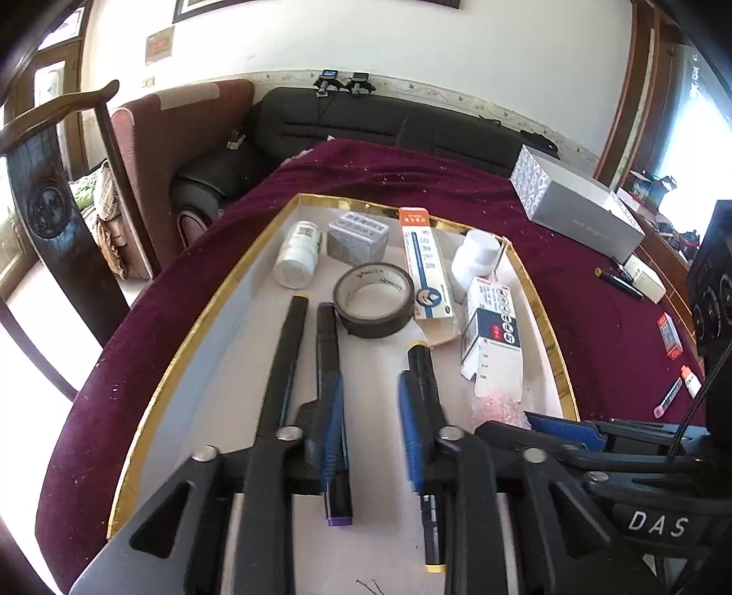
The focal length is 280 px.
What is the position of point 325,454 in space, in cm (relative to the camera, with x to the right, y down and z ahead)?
(-1.2, 4.2, 7.4)

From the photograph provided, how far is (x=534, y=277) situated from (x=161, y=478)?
0.391 m

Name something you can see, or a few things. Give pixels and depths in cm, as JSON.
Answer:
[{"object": "black tape roll", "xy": [372, 306], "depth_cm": 20.8}, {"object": "grey box", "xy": [576, 209], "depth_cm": 37.8}, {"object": "purple-capped marker", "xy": [327, 330], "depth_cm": 18.1}, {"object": "toy", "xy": [496, 406], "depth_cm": 13.9}, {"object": "yellow-capped marker", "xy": [422, 365], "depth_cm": 16.9}, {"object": "white tray", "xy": [192, 347], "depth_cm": 12.8}]

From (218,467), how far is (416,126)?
4.930 ft

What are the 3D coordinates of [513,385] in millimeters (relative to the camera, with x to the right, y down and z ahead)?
(87, 45, 147)

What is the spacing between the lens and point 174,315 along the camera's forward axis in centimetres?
17.5

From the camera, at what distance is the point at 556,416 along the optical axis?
0.145 metres

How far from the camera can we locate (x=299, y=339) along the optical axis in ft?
0.574

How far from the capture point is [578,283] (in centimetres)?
31.7

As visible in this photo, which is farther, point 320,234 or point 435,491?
point 320,234

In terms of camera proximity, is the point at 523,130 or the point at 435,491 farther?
the point at 523,130

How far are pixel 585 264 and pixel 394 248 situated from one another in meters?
0.360

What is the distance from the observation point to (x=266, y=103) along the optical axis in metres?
1.146

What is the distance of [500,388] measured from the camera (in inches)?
5.70

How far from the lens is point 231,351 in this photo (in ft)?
0.550

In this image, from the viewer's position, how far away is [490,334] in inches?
6.77

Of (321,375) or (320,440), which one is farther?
(321,375)

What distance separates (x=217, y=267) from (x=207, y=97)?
1317 millimetres
